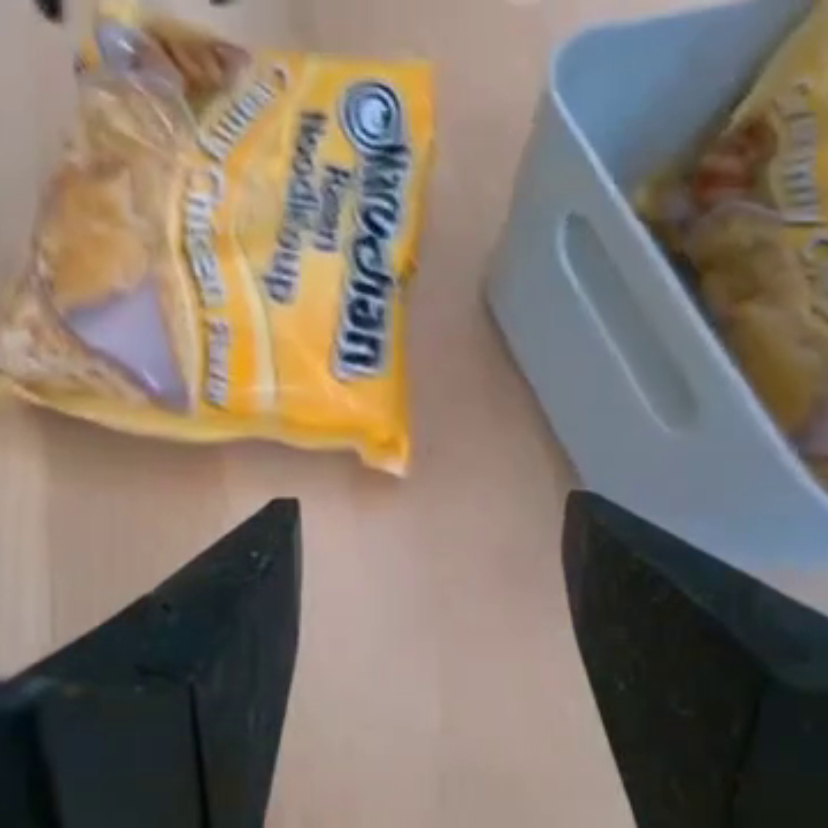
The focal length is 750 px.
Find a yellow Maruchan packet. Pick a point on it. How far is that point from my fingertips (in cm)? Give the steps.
Where the fingertips would meet: at (429, 543), depth ~ 10.9 cm
Yellow Maruchan packet: at (205, 320), depth ~ 19.4 cm
Ahead = object depth - fingertip depth = 19.4 - 10.9 = 8.5 cm
Right of the fingertips ~ -5.0 cm
Down from the fingertips ~ -4.3 cm
Distance = sqrt(ahead**2 + right**2 + down**2) = sqrt(8.5**2 + (-5.0)**2 + (-4.3)**2) = 10.8 cm
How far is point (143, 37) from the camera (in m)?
0.222
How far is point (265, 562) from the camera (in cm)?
8.3
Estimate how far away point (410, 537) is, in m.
0.208
